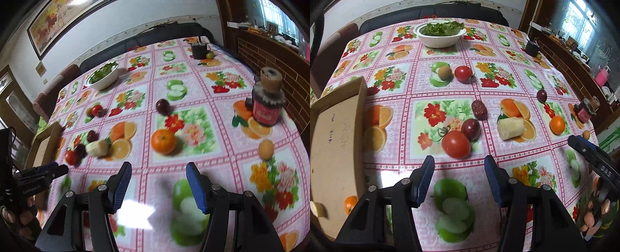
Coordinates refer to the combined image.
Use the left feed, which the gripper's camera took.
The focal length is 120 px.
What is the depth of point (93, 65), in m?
1.26
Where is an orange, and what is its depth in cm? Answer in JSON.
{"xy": [163, 141], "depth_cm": 15.3}
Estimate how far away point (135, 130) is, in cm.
21.6
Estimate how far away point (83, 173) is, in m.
0.19
